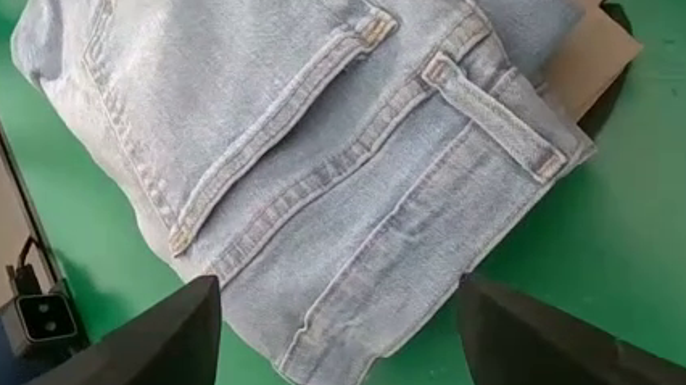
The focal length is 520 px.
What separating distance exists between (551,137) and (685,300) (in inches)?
4.86

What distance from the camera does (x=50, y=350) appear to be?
41.0cm

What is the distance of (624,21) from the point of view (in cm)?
29.8

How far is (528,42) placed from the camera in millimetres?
234

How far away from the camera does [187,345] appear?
7.6 cm

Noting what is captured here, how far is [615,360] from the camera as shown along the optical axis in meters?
0.071

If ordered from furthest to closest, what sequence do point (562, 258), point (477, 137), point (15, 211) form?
point (15, 211)
point (562, 258)
point (477, 137)

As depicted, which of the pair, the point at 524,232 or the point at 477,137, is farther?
the point at 524,232

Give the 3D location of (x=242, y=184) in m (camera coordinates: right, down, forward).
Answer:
(-0.048, -0.004, 0.244)

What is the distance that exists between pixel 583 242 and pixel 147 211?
0.240 m

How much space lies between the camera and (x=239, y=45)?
25.3 cm

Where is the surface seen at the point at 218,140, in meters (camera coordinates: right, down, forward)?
(-0.060, -0.025, 0.249)

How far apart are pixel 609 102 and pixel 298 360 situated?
0.709 ft

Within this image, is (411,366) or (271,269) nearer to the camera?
(271,269)

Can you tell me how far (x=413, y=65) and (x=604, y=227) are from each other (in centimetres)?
14.4

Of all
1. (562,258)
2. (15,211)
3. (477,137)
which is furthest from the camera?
(15,211)

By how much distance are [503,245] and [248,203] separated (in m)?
0.154

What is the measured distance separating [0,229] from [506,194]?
523mm

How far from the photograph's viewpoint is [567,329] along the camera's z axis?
8.1 centimetres

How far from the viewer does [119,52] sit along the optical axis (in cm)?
28.7

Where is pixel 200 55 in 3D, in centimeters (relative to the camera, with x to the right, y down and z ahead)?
(-7.2, -6.9, 26.0)

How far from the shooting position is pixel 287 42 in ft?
0.798

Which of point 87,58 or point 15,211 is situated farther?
point 15,211
